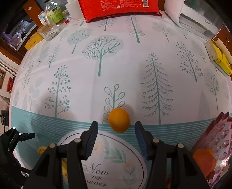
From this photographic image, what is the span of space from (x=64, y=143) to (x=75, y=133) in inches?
1.63

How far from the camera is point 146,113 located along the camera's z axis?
0.466ft

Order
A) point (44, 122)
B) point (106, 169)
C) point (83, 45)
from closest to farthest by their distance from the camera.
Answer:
point (106, 169) → point (44, 122) → point (83, 45)

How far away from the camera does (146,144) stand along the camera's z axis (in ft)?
0.235

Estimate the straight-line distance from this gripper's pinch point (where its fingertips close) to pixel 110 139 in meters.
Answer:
0.034

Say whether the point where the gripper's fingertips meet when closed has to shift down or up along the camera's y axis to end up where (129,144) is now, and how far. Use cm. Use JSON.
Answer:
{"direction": "down", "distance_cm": 3.8}

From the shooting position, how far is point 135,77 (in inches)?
6.15

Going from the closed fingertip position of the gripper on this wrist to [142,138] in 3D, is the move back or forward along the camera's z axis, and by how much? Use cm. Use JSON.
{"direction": "back", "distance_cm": 4.5}

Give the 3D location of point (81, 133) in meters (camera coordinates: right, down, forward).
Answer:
(-0.064, 0.060, 0.146)

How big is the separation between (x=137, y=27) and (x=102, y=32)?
101mm

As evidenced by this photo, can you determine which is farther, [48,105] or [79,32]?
[79,32]

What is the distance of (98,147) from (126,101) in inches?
3.71

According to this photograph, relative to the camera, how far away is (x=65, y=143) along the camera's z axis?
0.472ft

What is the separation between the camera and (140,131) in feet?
0.308

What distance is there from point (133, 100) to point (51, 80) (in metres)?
0.203

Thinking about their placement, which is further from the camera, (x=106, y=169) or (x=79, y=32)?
(x=79, y=32)

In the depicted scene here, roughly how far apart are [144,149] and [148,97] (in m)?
0.096

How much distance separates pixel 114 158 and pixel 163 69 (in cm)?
19.3

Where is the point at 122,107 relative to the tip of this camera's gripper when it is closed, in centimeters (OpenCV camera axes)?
(1.0, -2.4, 1.9)

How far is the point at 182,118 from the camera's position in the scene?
0.432ft

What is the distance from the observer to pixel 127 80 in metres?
0.157

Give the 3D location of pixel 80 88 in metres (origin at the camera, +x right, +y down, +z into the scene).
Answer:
(-0.070, -0.023, 0.163)

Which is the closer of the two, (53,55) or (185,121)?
(185,121)

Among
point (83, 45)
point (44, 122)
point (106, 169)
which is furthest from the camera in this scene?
point (83, 45)

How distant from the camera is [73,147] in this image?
0.063 meters

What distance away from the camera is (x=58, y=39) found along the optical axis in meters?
0.218

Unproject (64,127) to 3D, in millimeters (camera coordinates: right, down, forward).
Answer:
(-103, 56, 150)
